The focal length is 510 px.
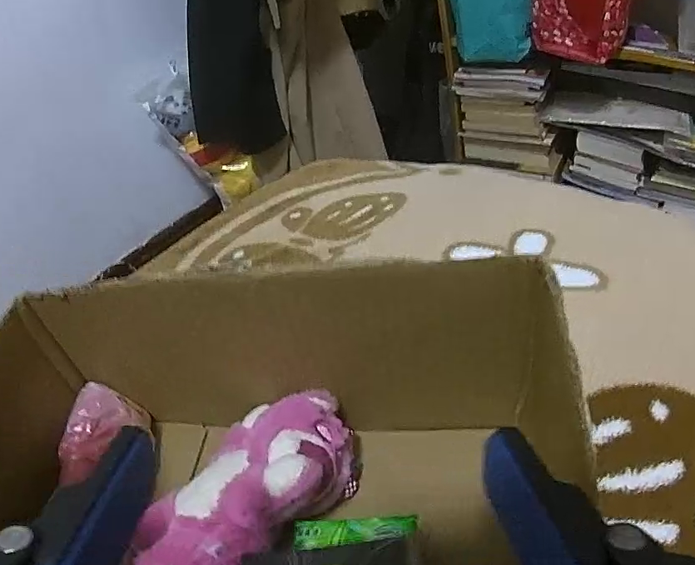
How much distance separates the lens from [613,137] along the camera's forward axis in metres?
0.91

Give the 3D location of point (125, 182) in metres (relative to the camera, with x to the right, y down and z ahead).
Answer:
(-0.527, -0.243, 1.128)

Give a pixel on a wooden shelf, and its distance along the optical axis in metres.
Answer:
(693, 65), 0.706 metres

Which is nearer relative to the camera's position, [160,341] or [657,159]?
[160,341]

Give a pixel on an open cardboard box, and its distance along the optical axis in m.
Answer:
(288, 319), 0.207 m

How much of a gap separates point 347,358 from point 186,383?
0.288ft

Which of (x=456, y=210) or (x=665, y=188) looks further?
(x=665, y=188)

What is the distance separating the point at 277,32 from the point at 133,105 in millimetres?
389

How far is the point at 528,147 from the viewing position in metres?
1.00

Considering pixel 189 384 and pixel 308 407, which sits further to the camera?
pixel 189 384

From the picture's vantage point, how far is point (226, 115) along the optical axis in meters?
1.02

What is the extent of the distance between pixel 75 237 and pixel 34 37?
1.555 ft

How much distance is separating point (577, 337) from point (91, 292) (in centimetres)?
26.5

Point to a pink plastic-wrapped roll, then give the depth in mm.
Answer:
(96, 423), 229 mm

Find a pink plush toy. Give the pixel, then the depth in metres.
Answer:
[238,494], 0.189 metres

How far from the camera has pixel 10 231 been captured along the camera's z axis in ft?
3.08

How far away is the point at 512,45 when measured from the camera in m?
0.87

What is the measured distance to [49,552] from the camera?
0.205 ft

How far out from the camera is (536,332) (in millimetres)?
185

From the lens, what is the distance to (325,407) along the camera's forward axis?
8.89 inches

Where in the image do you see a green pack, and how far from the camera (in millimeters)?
(354, 532), 183 millimeters

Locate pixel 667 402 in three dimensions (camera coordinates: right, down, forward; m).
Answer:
(0.175, 0.063, 0.235)
